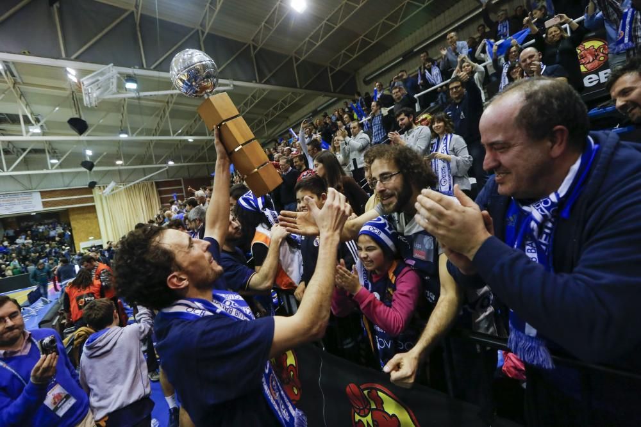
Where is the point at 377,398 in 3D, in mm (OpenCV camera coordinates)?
(251, 819, 1389)

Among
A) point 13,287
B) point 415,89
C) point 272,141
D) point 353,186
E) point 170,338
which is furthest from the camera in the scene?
point 272,141

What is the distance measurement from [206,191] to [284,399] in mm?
8797

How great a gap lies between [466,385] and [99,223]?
24.1 m

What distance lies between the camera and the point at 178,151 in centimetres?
1917

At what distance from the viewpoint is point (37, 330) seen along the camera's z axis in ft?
7.52

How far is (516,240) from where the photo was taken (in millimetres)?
971

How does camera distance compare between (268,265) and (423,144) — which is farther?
(423,144)

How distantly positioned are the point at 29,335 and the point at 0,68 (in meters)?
8.88

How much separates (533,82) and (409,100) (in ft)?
21.7

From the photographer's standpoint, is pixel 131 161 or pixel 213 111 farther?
pixel 131 161

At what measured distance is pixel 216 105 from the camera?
1512 mm

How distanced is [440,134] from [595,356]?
11.3 feet

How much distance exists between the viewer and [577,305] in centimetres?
68

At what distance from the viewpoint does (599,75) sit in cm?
371

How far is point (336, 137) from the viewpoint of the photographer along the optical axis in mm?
6418

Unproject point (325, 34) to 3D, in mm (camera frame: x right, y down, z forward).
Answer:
(158, -5911, 10344)

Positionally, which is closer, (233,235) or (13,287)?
(233,235)

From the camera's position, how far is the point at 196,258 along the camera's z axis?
1.26 meters

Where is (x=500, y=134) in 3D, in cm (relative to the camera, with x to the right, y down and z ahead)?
(52, -23, 90)

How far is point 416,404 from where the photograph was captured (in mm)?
1241

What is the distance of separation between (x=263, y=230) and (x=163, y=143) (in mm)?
18038

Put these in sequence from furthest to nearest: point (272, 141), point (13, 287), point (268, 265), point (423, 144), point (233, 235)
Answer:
point (272, 141) > point (13, 287) > point (423, 144) > point (233, 235) > point (268, 265)
